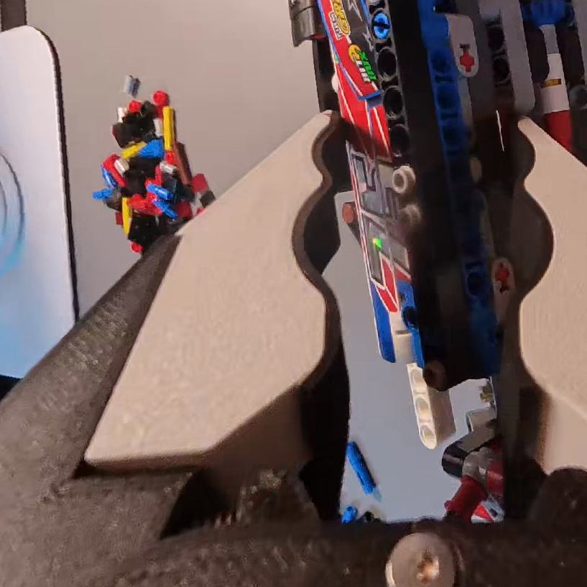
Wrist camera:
Query: So how far is point x=253, y=398 from point x=31, y=263?
(A) 0.685 meters
(B) 0.385 meters
Result: (B)
Query: From the camera, how far is point x=253, y=398?
(A) 0.153 meters
(B) 0.075 meters
Result: (B)
Query: From the camera, how far is point x=31, y=263?
(A) 0.426 meters
(B) 0.674 meters
Result: (A)
Query: Is point x=283, y=159 less than 0.2 meters away from where the picture was taken?
(A) No
(B) Yes
Result: (B)
Query: Depth estimate for point x=1, y=462, please.
(A) 0.025 meters
(B) 0.076 meters
(C) 0.044 meters
(D) 0.015 meters
Result: (B)
Query: How far away does point x=472, y=257 sit from the point where this was shot?
(A) 0.072 meters
(B) 0.383 meters
(C) 0.219 meters
(D) 0.126 meters
Result: (D)
Query: Distance, point x=283, y=159 to point x=472, y=257?
(A) 0.047 meters
(B) 0.097 meters
Result: (A)
